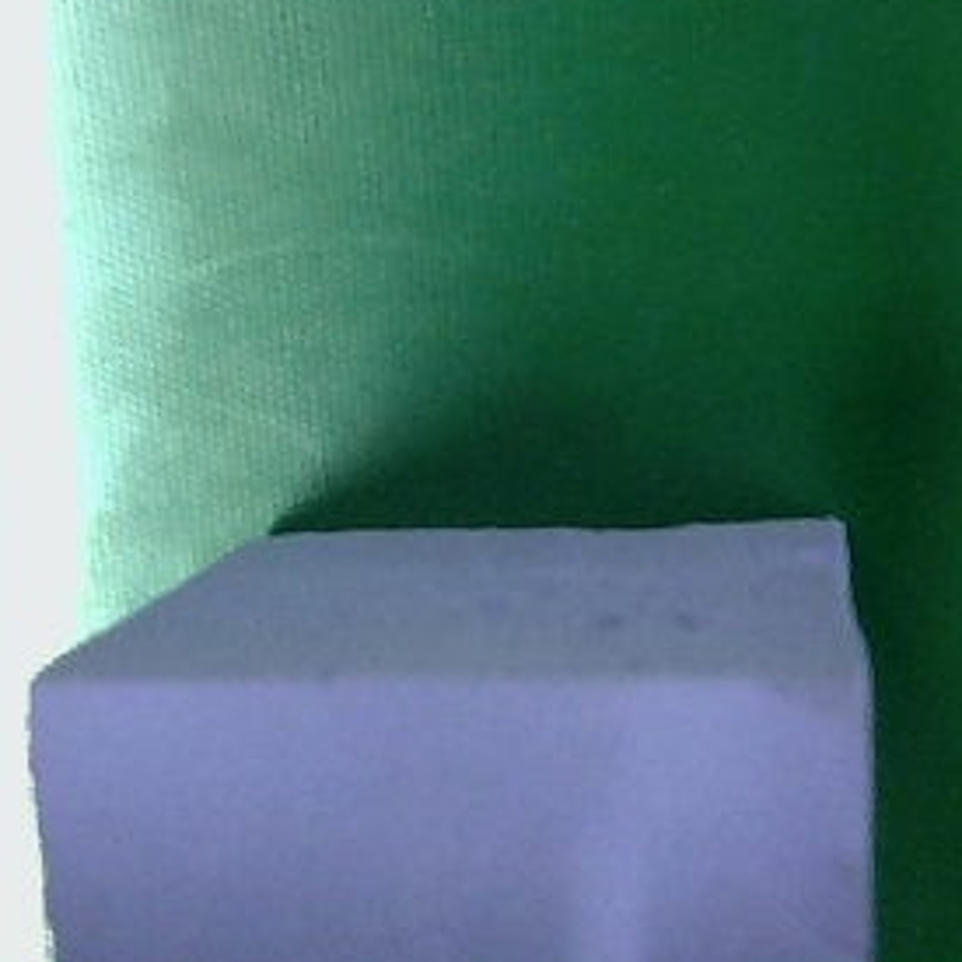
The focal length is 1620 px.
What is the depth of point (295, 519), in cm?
16.7
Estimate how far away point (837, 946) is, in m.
0.110
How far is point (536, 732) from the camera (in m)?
0.112
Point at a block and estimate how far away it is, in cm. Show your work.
Pixel: (470, 907)
Edges: (50, 924), (872, 905)
Span in pixels = √((872 - 50)² + (924 - 905)²) = 822 px
Physical span ≈ 5.9 cm
Depth = focal length × physical span / span in pixels = 1620 × 5.9 / 822 = 11.6 cm
